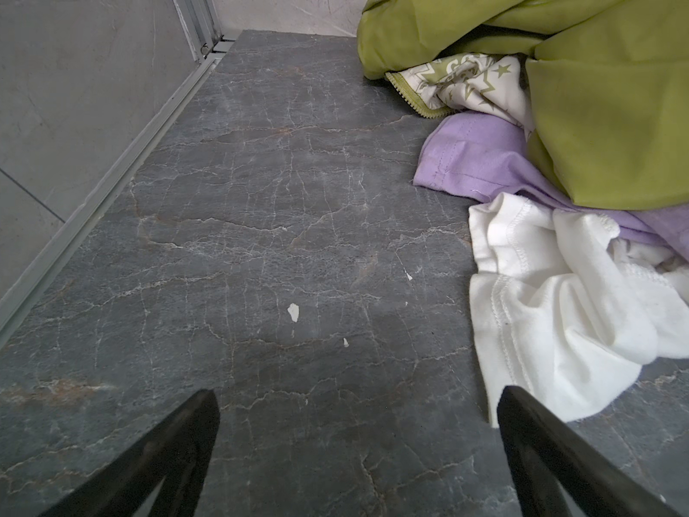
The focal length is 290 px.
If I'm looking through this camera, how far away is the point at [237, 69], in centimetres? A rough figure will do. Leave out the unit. 31
